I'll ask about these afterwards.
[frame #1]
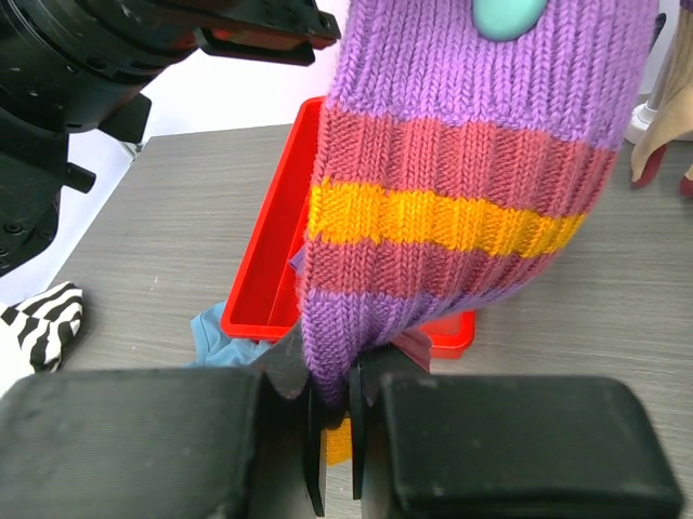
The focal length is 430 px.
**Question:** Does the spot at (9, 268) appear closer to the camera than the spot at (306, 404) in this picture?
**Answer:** No.

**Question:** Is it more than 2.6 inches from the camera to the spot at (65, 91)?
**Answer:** Yes.

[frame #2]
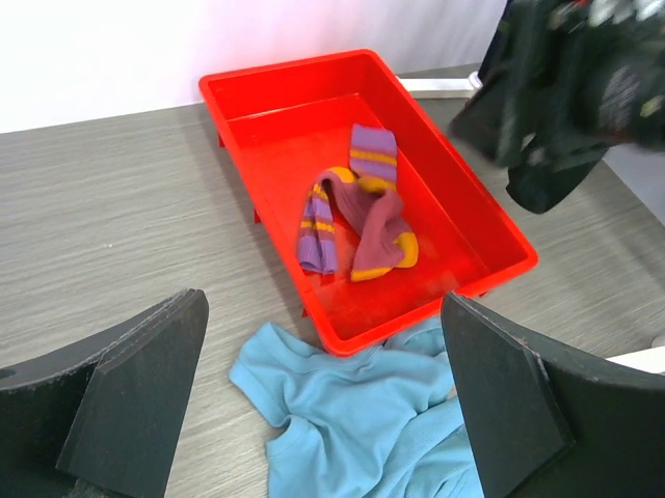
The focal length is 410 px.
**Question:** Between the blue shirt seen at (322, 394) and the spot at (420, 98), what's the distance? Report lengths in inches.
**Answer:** 22.0 inches.

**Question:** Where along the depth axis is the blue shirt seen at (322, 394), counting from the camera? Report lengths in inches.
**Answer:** 16.7 inches.

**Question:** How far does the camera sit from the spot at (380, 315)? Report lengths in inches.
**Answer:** 19.8 inches.

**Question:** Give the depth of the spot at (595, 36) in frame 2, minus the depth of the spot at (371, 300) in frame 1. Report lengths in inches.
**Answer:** 5.3 inches.

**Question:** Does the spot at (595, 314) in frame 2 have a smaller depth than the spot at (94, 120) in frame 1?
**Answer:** No.

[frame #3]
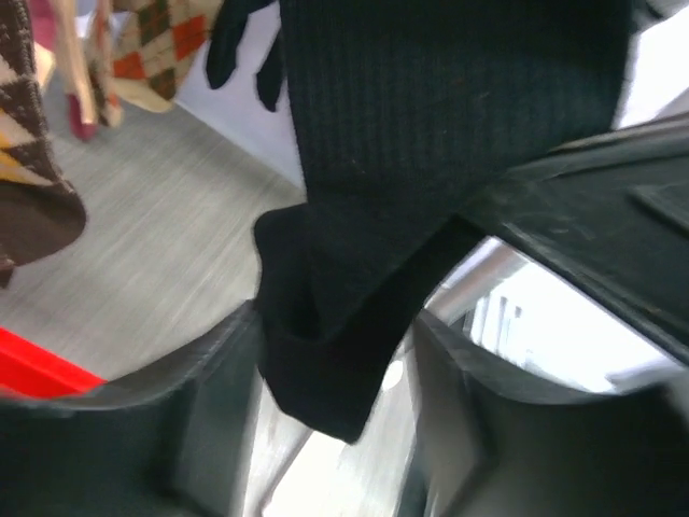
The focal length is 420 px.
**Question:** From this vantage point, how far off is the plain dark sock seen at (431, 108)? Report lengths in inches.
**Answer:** 3.5 inches.

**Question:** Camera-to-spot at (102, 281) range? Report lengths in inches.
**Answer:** 15.8 inches.

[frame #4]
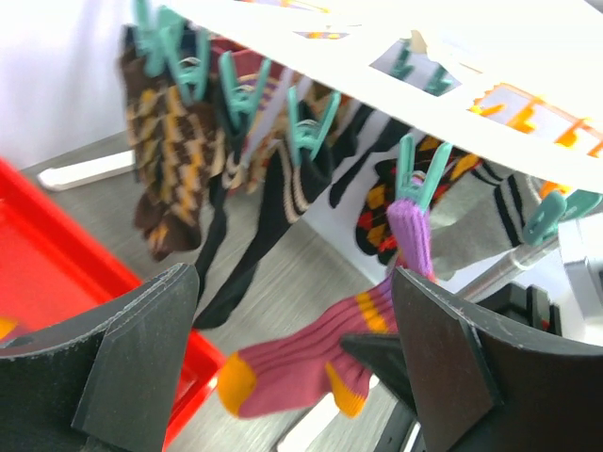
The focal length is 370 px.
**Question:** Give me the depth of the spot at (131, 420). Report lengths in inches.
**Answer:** 3.5 inches.

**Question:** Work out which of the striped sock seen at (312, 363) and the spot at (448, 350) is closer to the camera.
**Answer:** The spot at (448, 350).

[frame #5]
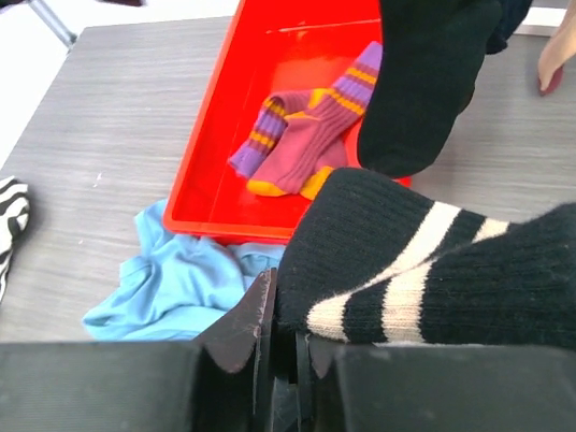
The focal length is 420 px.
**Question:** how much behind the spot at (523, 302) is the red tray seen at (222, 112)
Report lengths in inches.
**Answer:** 21.4 inches.

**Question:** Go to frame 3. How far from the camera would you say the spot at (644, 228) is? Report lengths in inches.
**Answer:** 3.6 inches.

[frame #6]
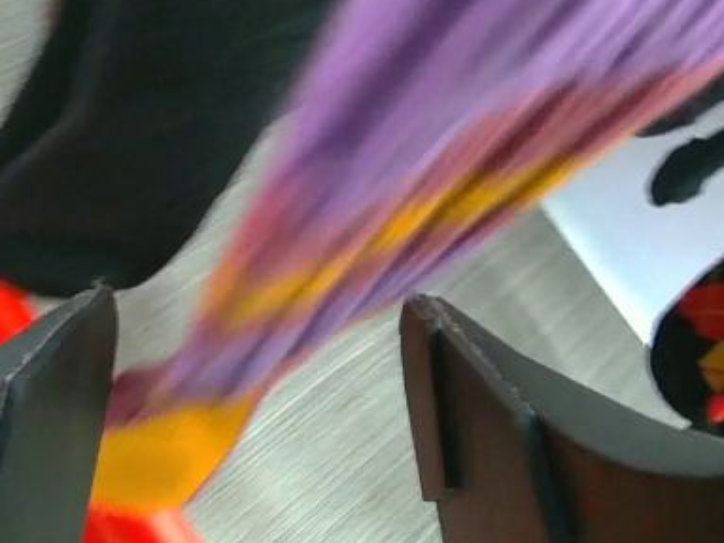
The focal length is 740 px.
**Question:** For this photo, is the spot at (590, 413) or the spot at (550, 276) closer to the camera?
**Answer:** The spot at (590, 413).

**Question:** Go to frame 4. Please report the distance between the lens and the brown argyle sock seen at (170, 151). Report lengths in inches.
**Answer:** 12.8 inches.

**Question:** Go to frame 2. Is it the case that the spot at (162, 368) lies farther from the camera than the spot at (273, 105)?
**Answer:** No.

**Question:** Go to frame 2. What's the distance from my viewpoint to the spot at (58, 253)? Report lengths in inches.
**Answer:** 19.0 inches.

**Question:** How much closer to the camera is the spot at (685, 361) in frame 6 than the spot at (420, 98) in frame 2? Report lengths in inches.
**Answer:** 13.3 inches.

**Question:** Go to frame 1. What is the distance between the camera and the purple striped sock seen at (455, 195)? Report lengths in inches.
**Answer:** 3.5 inches.

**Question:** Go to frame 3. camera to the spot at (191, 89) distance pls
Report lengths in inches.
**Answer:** 21.4 inches.

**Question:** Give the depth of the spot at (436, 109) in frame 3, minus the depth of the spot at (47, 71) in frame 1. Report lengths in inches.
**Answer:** -2.5 inches.

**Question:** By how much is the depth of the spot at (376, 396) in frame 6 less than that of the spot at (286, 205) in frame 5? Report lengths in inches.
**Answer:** 4.6 inches.

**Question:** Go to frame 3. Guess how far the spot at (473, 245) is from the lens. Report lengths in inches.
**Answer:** 4.1 inches.

